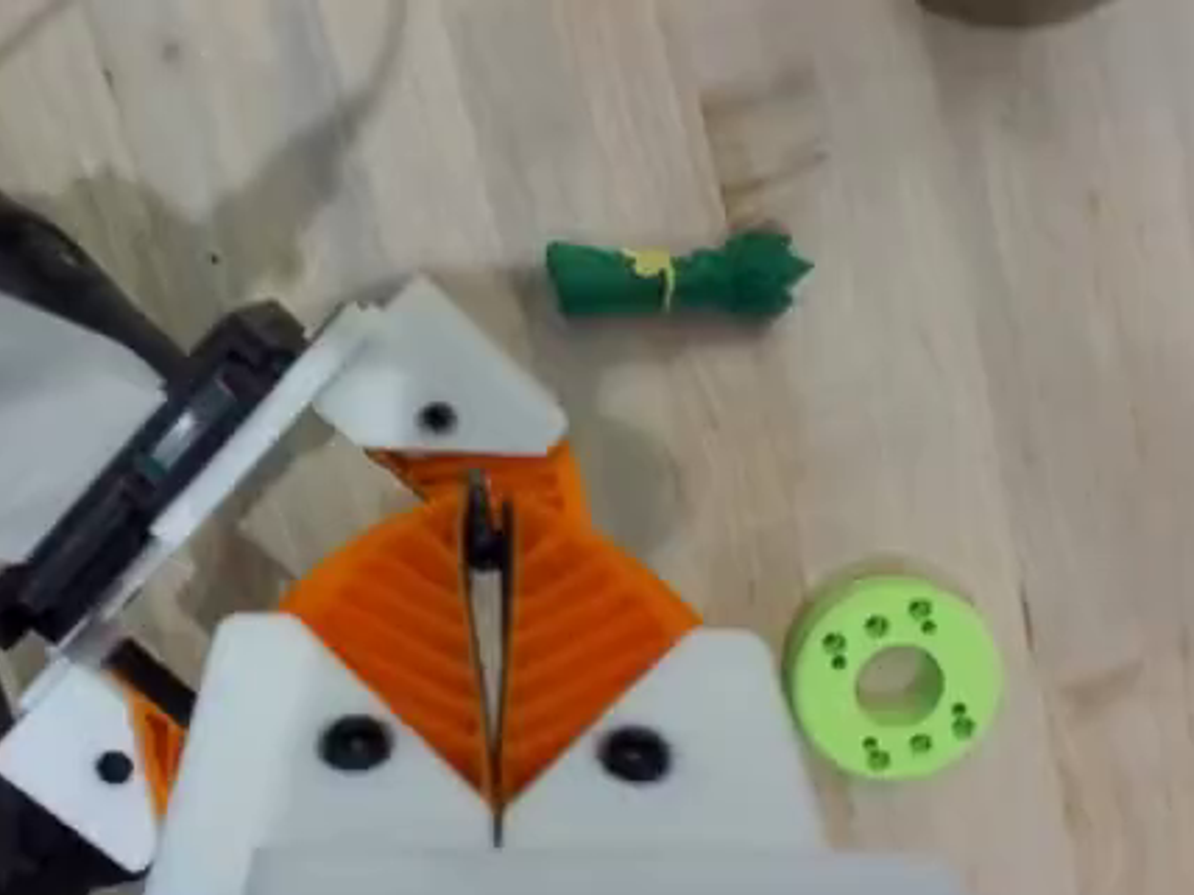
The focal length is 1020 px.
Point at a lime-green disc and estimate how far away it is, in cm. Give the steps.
Location: (894, 670)
Endpoints: (894, 575), (894, 779)
Size in pixels = 779 - 575 = 204 px
Physical size ≈ 9.0 cm
Distance = focal length · physical size / size in pixels = 1020 · 9.0 / 204 = 45.0 cm
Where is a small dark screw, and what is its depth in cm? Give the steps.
Location: (355, 740)
Endpoints: (319, 743), (391, 743)
Size in pixels = 391 - 319 = 72 px
Physical size ≈ 1.0 cm
Distance = focal length · physical size / size in pixels = 1020 · 1.0 / 72 = 14.2 cm
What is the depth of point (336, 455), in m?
0.438
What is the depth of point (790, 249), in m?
0.419
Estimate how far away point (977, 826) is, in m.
0.468
